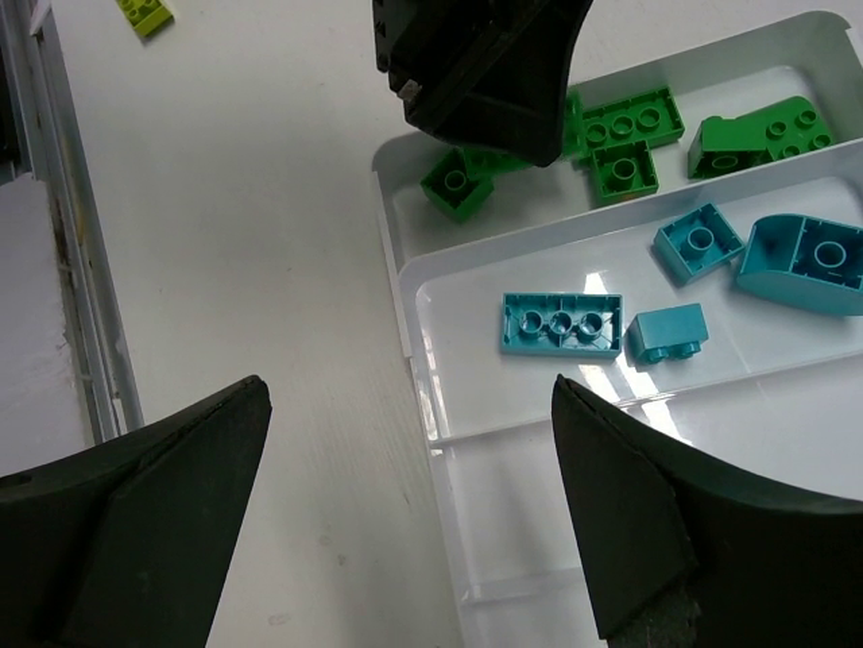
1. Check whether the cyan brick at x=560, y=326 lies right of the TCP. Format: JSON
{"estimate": true}
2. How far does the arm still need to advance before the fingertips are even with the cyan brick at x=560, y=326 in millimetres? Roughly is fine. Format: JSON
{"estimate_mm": 111}
